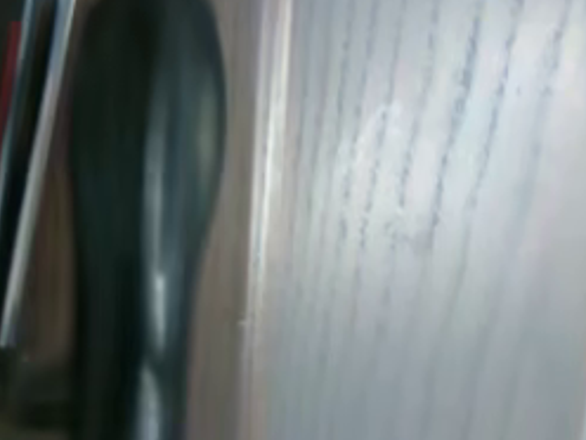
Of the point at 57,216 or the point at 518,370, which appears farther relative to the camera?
the point at 518,370

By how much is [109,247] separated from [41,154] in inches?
0.86

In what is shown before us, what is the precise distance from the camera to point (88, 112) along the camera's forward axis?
0.397 feet

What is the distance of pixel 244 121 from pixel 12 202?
47 millimetres

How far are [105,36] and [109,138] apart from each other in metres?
0.017

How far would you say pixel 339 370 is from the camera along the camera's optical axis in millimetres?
169

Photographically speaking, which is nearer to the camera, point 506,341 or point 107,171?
point 107,171

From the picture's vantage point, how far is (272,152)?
0.154 meters

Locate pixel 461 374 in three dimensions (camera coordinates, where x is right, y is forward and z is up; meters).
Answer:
(0.037, 0.180, -0.035)

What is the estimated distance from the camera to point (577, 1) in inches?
6.71

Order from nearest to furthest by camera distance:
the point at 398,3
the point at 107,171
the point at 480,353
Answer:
the point at 107,171 → the point at 398,3 → the point at 480,353

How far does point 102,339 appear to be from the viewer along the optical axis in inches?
5.09

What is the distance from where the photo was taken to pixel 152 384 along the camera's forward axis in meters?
0.133

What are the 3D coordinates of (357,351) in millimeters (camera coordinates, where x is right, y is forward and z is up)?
(13, 170, -28)

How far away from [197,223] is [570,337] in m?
0.100

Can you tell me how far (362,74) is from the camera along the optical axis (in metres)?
0.157

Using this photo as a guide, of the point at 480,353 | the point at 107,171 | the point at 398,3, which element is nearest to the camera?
the point at 107,171

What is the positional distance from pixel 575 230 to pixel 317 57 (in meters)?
0.074

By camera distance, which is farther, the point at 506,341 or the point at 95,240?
the point at 506,341

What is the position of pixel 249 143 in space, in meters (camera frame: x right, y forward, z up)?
(-0.009, 0.151, 0.015)

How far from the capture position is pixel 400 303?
171mm

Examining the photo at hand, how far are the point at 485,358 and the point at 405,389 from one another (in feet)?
0.067

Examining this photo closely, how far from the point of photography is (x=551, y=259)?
0.182m
